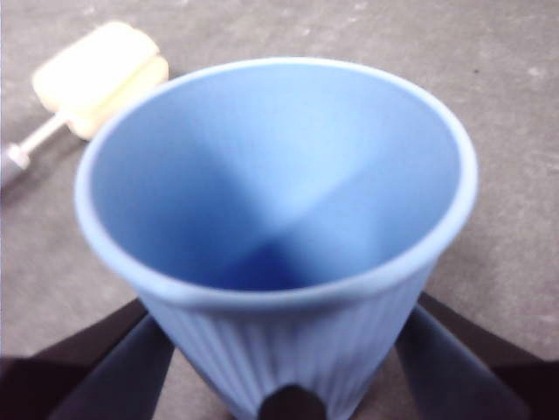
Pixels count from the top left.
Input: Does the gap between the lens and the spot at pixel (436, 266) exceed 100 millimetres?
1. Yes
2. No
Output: 1
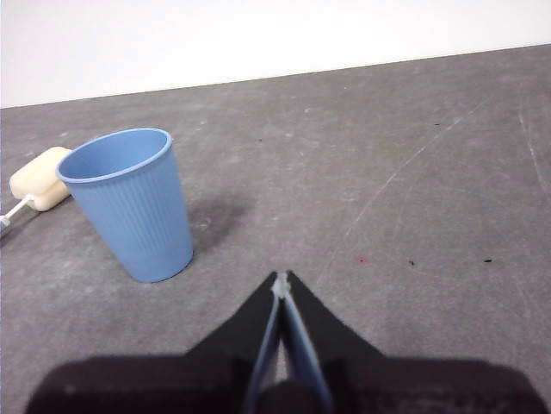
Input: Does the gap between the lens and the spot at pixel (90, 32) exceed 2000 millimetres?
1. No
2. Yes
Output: 1
